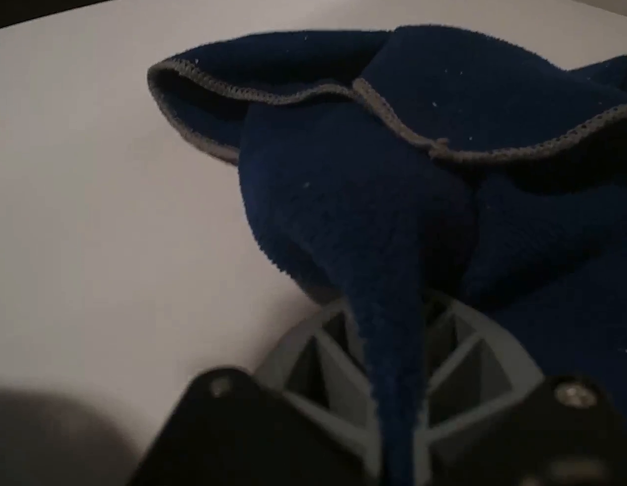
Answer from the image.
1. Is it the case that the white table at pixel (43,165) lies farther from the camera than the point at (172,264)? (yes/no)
yes
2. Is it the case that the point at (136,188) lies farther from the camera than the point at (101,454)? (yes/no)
yes
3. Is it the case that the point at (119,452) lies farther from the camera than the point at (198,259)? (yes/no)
no
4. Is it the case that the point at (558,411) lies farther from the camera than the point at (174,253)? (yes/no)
no
